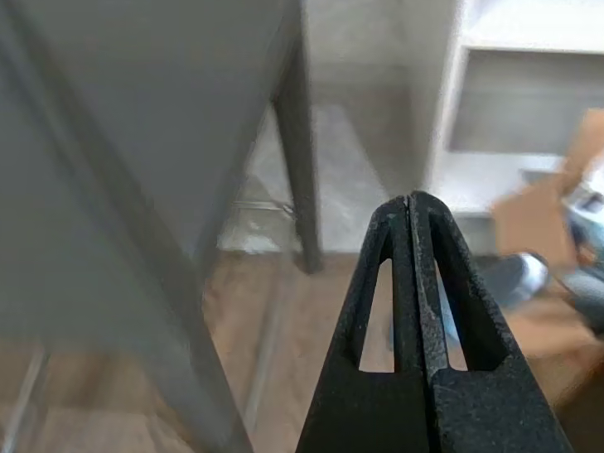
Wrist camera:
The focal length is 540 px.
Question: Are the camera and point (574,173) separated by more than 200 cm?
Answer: no

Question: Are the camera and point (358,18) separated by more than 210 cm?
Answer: no

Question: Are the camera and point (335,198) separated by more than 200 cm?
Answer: no

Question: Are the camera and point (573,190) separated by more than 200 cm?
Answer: no

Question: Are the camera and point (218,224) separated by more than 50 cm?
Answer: no

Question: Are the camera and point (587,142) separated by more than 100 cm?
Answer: no

